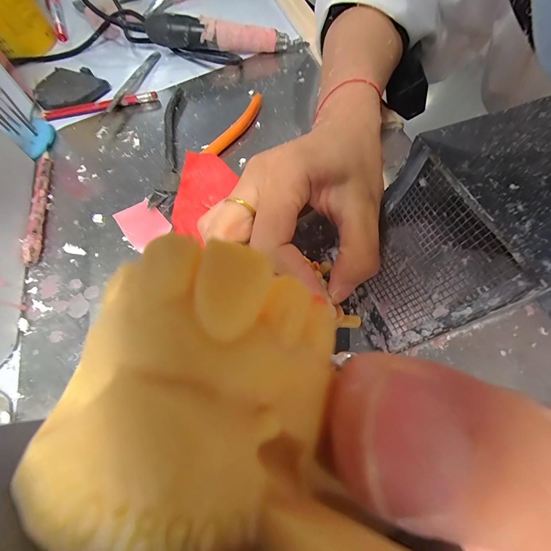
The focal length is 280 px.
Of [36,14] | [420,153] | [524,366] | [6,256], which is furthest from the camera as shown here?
[36,14]

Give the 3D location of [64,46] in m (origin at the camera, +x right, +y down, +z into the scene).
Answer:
(-0.254, -0.275, 0.340)

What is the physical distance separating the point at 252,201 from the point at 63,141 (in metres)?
0.24

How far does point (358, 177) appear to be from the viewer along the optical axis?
0.488 feet

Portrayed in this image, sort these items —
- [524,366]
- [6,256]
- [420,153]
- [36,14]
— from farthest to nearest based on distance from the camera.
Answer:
[36,14] → [6,256] → [524,366] → [420,153]

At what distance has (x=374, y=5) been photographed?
211 mm

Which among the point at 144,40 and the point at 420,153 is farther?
the point at 144,40

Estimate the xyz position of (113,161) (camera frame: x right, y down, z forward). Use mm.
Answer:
(-146, -102, 254)

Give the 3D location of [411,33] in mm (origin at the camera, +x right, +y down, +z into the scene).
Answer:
(108, -193, 226)

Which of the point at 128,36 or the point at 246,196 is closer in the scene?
the point at 246,196

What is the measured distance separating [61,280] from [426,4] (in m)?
0.35

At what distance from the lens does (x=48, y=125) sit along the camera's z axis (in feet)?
0.89

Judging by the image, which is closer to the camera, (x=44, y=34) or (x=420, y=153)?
(x=420, y=153)

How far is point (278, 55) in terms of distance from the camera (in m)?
0.32

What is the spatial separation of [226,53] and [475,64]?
0.29m

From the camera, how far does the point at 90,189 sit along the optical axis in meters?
0.24

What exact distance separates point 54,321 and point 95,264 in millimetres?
47

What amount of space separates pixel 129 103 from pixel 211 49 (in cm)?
11.1

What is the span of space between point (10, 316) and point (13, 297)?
14 mm

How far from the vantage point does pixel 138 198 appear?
0.23m

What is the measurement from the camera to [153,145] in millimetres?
262

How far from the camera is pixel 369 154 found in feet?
0.52

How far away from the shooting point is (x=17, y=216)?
0.21 meters
